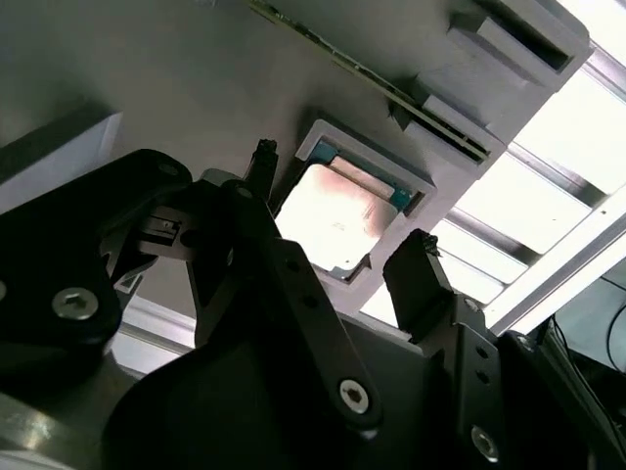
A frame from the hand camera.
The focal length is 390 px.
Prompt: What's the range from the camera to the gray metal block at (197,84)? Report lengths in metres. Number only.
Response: 0.148

